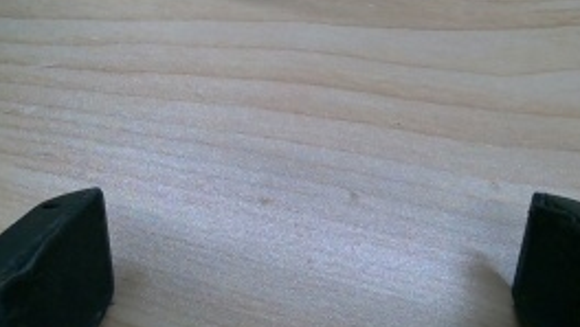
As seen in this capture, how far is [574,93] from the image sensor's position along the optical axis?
0.127 meters

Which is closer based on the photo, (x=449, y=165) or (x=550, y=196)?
(x=550, y=196)

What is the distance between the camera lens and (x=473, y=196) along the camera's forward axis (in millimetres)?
111

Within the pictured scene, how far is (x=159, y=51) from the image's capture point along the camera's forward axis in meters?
0.130

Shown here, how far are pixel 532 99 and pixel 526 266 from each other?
0.056m

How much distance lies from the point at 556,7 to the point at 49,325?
5.98 inches

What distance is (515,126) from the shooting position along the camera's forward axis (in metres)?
0.121

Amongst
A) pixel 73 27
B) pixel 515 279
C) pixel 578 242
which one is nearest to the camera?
pixel 578 242

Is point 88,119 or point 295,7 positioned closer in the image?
point 88,119

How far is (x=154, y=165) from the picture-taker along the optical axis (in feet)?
0.367

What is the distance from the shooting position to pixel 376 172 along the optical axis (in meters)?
0.113

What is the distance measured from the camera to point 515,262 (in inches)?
4.05

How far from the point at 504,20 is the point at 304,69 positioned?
0.196 ft

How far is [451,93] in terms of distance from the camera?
12.6cm

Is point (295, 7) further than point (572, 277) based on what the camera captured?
Yes

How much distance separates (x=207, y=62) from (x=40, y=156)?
4.8 cm

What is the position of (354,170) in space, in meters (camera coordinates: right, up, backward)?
(0.015, -0.002, -0.113)

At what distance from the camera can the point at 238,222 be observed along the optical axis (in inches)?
4.14

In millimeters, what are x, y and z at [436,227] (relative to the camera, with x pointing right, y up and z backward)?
(32, -14, -106)

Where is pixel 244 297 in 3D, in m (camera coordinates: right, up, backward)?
(-0.009, -0.028, -0.097)

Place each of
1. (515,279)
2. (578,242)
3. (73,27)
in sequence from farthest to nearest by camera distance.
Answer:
(73,27) > (515,279) > (578,242)

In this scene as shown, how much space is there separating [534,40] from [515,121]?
0.098 ft

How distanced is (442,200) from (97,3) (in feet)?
0.358
